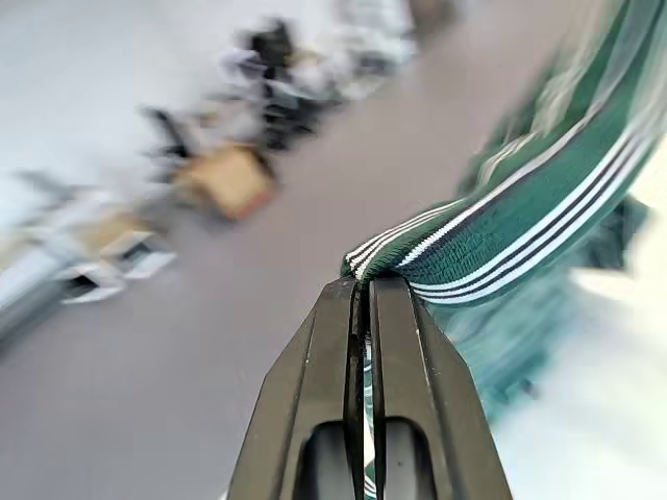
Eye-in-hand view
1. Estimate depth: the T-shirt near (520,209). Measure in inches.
4.1 inches.
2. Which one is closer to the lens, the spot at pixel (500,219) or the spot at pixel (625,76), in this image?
The spot at pixel (500,219).
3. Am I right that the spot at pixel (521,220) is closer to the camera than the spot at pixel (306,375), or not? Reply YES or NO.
NO.
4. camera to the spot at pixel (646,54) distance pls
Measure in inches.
4.8 inches.
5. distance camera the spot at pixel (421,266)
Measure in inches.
3.6 inches.
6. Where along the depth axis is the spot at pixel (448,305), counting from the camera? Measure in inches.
4.3 inches.
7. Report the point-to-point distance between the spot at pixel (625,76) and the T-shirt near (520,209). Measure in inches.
3.3 inches.
